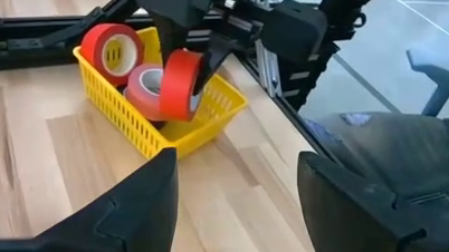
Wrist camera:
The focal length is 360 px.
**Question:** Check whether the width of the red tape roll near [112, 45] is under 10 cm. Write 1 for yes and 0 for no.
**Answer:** 1

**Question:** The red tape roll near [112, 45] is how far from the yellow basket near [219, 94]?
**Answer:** Approx. 11.5 cm

